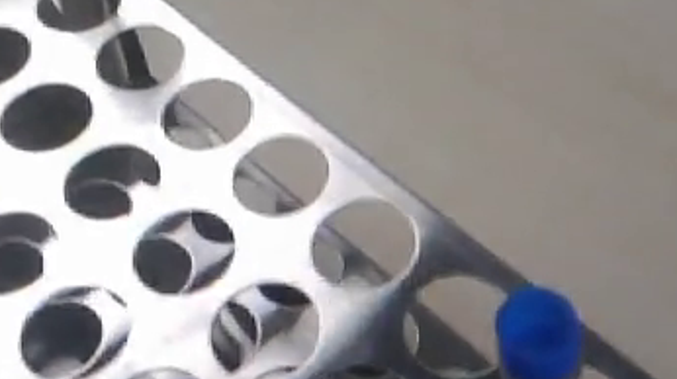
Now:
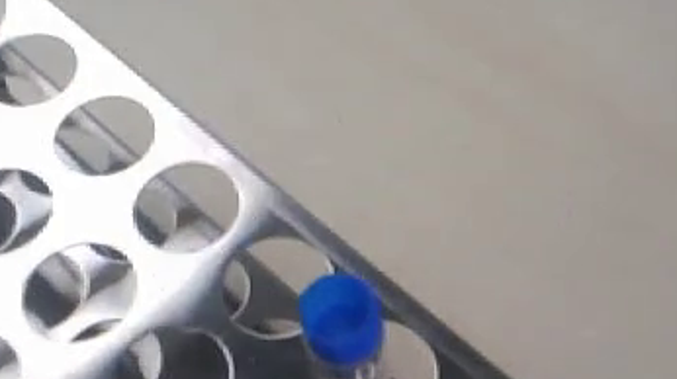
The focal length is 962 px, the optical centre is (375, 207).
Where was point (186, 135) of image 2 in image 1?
[358, 172]
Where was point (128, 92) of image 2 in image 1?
[301, 131]
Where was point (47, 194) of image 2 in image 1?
[225, 238]
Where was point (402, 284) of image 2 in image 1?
hidden
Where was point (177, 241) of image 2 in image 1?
[352, 280]
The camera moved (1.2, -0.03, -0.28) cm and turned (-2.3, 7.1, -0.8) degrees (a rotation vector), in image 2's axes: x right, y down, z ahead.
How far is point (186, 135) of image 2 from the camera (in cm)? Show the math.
In image 1: (358, 172)
Lens distortion: small
Corrected for the turn = (358, 172) rotated by (2.3, -7.1, 0.8) degrees = (238, 132)
Disparity in x = 238 - 186 = 52 px
Pixels from centre = 238 - 375 = -137 px
Depth = (focal length * move right - pixels from centre * move ahead) / disparity = (962 * 1.2 - (-137) * (-0.28)) / 52 = (1154.4 - 38.36) / 52 = 1116.04 / 52 = 21.5 cm
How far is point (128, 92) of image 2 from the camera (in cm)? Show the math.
In image 1: (301, 131)
Lens distortion: small
Corrected for the turn = (301, 131) rotated by (2.3, -7.1, 0.8) degrees = (180, 88)
Disparity in x = 180 - 128 = 52 px
Pixels from centre = 180 - 375 = -195 px
Depth = (focal length * move right - pixels from centre * move ahead) / disparity = (962 * 1.2 - (-195) * (-0.28)) / 52 = (1154.4 - 54.6) / 52 = 1099.8 / 52 = 21.1 cm
